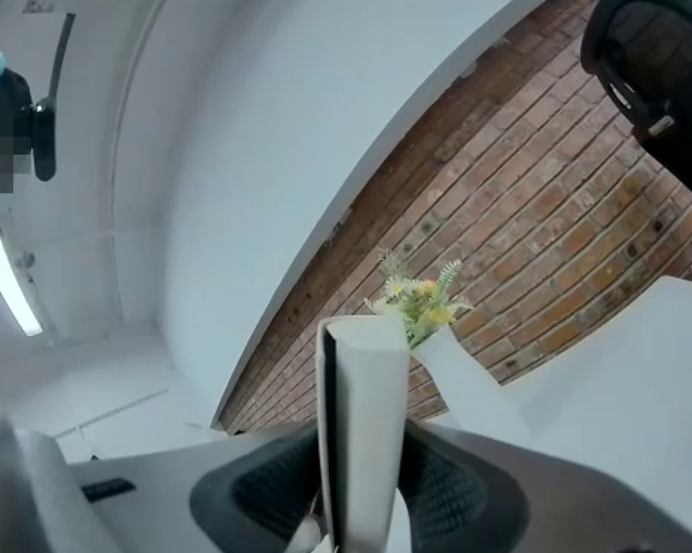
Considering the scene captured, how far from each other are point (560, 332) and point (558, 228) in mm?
277

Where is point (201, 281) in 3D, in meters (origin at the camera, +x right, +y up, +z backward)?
(-0.947, -0.012, -1.354)

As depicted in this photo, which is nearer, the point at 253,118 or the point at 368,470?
the point at 368,470

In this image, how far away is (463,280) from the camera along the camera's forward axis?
1.982 ft

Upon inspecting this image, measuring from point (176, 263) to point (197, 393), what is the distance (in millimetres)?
1461

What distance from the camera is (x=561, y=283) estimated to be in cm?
44.4

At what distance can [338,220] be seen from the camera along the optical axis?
78.7 cm

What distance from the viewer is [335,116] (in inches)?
25.27

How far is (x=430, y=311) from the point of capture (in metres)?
0.308

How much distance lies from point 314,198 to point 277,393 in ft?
3.843

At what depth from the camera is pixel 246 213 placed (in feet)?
3.135

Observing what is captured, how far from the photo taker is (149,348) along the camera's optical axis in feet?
8.142

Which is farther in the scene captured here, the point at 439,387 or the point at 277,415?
the point at 277,415

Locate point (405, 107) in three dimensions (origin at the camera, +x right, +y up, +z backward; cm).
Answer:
(15.0, 45.4, -52.8)

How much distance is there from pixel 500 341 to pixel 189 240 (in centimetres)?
180.2

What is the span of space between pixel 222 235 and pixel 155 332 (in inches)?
110.77

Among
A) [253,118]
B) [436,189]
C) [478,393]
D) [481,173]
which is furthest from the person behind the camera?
[253,118]

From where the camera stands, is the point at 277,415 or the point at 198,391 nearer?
the point at 277,415

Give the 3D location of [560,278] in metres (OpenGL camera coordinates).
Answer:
(0.552, 0.014, -0.446)

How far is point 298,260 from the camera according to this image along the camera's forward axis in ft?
2.726

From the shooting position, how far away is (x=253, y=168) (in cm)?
89.5

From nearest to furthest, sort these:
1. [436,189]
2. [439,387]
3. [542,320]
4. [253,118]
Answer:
[439,387], [542,320], [436,189], [253,118]

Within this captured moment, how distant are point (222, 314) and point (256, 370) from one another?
0.456m
